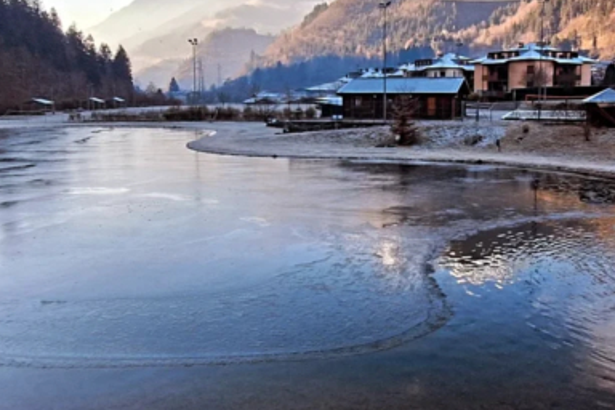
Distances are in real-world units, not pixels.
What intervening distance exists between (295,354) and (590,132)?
37.6m

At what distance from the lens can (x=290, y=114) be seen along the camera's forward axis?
73.3 meters

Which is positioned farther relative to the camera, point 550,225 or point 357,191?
point 357,191

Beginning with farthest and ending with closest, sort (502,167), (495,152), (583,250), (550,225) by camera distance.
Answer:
(495,152) → (502,167) → (550,225) → (583,250)

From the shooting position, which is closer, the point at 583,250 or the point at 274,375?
the point at 274,375

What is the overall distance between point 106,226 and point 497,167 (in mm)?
23209

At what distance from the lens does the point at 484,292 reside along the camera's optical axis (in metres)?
11.5

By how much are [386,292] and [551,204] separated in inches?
488

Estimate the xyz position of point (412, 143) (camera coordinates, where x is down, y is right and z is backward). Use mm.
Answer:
(-4700, 7880, -44613)

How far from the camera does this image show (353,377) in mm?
7793

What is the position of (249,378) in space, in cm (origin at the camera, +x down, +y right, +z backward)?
(227, -78, -771)

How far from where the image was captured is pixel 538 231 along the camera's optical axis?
16.8 m

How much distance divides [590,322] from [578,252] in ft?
16.5

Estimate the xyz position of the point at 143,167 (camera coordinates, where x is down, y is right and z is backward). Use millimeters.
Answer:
(-2139, -9301, -32466)

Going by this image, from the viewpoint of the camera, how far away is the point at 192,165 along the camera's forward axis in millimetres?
33253

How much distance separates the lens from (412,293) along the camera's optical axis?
11280 millimetres

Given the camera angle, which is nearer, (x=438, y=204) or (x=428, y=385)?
(x=428, y=385)

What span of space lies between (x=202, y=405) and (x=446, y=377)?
3.17 meters

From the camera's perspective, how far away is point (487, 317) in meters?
10.1

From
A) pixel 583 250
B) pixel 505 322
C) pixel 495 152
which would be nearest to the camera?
pixel 505 322

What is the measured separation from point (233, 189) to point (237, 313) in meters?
14.4

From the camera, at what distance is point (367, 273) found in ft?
41.2

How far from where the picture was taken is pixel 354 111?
62318 mm
